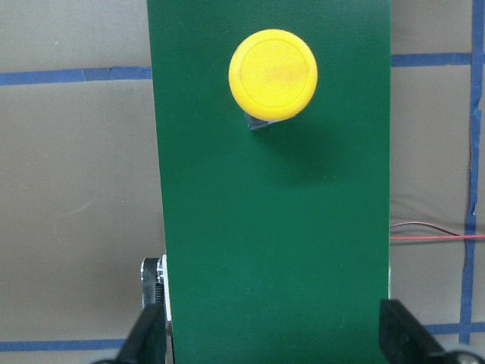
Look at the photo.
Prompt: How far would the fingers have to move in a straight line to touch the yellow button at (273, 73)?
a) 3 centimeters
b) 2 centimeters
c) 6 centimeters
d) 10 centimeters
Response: d) 10 centimeters

